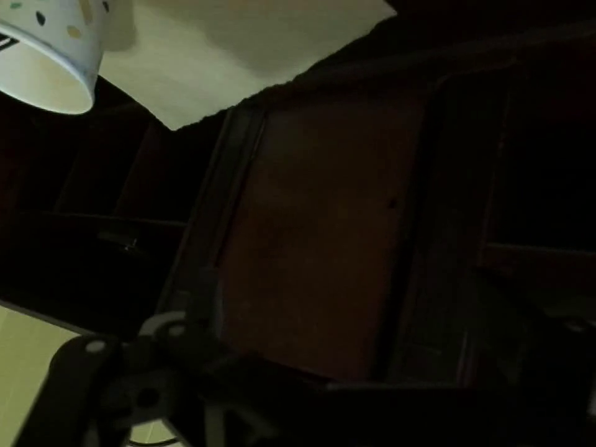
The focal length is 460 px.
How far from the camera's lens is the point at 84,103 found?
0.962 feet

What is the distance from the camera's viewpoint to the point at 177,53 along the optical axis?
0.399m

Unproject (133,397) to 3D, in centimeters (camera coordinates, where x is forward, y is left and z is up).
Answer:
(10.7, 4.0, -4.2)

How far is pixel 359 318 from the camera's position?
282 mm

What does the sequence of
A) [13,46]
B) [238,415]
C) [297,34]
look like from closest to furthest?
1. [238,415]
2. [13,46]
3. [297,34]

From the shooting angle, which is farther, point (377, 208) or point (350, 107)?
point (350, 107)

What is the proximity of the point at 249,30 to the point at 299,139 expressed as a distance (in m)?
0.093

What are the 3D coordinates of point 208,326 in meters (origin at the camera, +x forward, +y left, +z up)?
(0.125, 0.025, -0.029)

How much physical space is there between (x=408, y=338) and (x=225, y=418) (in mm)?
189

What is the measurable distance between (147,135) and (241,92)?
0.138 metres

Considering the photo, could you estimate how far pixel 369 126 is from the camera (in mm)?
341

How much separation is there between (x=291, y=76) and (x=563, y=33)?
19.2cm

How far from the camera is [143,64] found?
0.424 meters

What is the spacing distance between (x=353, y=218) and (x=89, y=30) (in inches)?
7.96

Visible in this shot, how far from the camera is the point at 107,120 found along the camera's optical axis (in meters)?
0.543

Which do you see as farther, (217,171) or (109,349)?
(217,171)

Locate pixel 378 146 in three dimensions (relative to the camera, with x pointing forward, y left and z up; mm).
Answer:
(328, -56, 55)

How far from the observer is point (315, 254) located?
31.8cm

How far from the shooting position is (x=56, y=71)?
29.4 cm

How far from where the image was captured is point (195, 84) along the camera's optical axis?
431 millimetres

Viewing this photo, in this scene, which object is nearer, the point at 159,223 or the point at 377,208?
the point at 377,208

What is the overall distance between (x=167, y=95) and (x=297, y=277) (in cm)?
25.5

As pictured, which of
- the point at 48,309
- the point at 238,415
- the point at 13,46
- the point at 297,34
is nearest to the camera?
the point at 238,415
